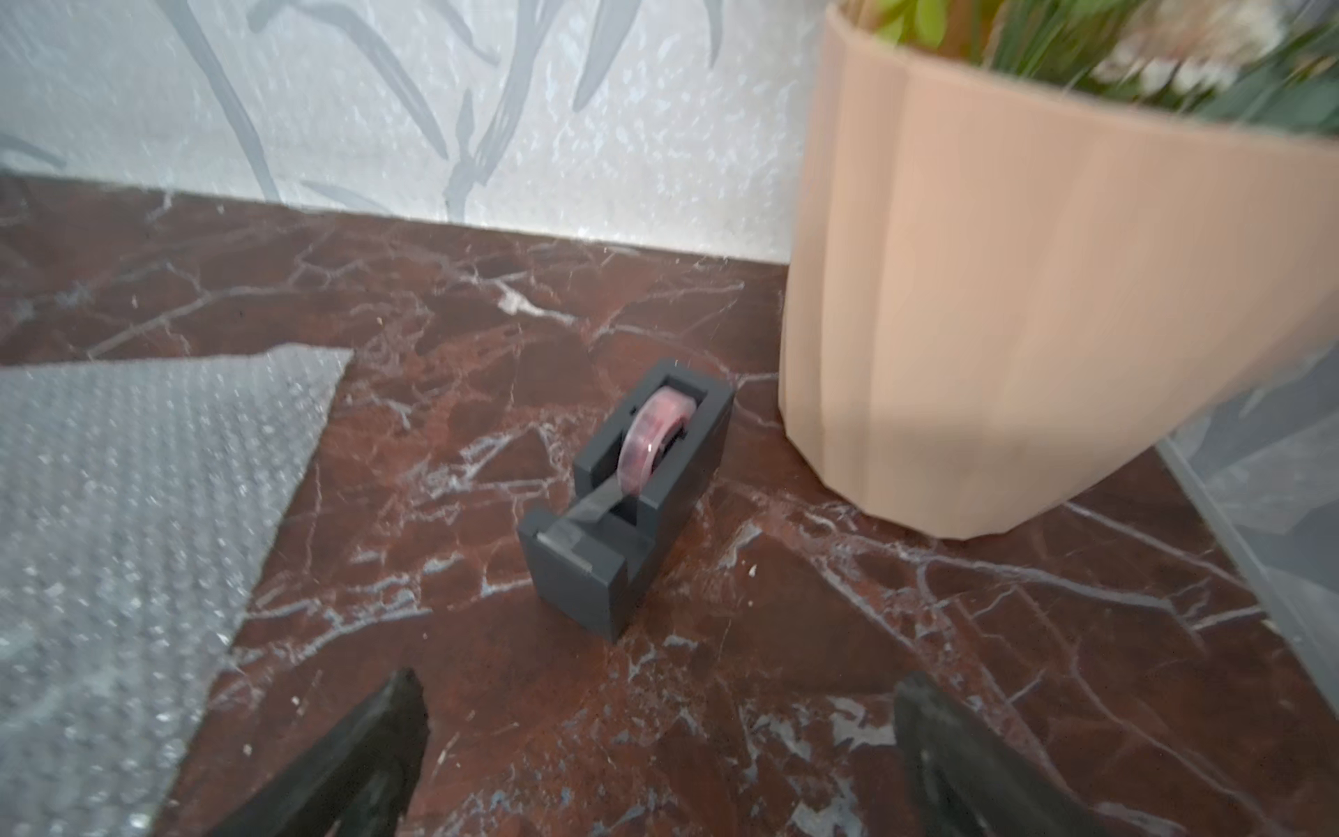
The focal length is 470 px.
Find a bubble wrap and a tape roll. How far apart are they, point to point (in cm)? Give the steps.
Bubble wrap: pixel (155, 457), depth ~ 26.2 cm
Tape roll: pixel (667, 411), depth ~ 20.9 cm
Offset in the image plane ~ 28.5 cm
Depth offset = 26.2 - 20.9 = 5.3 cm
Distance = sqrt(offset in the image plane**2 + depth offset**2) = sqrt(28.5**2 + 5.3**2) = 29.0 cm
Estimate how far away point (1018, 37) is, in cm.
16.8
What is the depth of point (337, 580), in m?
0.221
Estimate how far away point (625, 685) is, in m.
0.197
